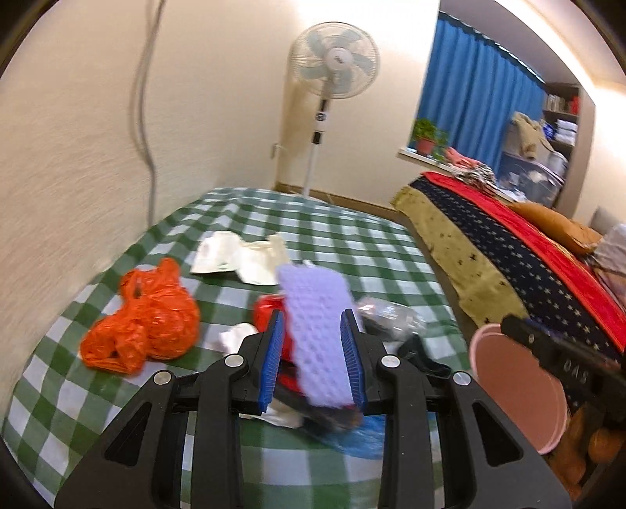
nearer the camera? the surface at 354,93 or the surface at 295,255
The surface at 295,255
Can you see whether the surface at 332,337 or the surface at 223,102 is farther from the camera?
The surface at 223,102
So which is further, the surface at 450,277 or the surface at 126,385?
The surface at 450,277
